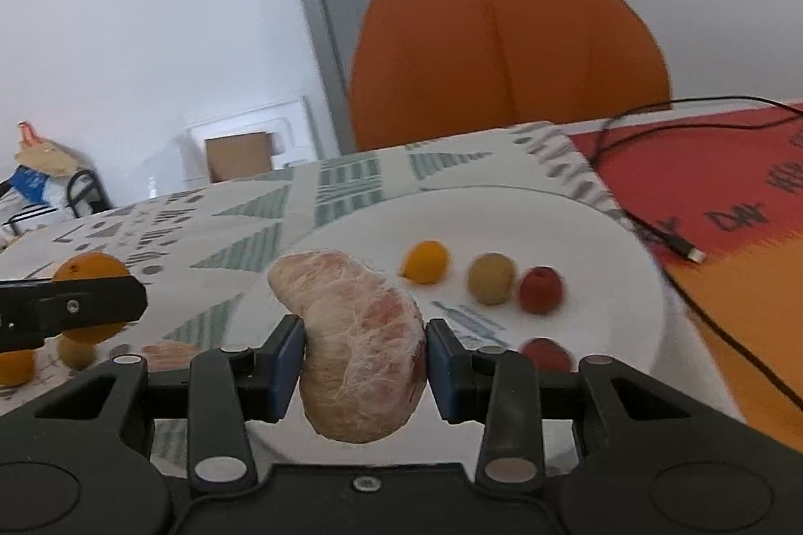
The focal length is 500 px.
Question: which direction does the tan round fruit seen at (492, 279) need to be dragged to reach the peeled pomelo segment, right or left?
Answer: Left.

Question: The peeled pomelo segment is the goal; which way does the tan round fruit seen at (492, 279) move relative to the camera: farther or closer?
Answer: Closer.

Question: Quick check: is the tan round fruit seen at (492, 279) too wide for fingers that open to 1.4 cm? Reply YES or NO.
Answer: YES.

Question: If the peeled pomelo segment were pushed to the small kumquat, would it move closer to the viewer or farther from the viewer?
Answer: Farther.

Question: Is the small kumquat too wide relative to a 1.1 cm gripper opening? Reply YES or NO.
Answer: YES.

